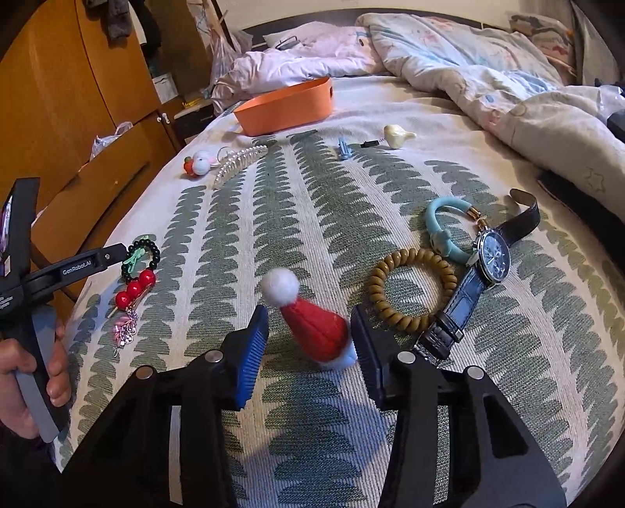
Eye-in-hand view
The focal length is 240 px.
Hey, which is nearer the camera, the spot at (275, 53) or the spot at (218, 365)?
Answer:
The spot at (218, 365).
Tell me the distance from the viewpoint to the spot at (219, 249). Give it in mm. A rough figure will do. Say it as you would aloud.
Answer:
Two hundred twenty-five millimetres.
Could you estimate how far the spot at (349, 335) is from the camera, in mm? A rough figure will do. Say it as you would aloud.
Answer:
One hundred eleven millimetres.
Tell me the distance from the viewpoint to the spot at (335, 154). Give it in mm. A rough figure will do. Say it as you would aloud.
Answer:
Two hundred ninety millimetres.
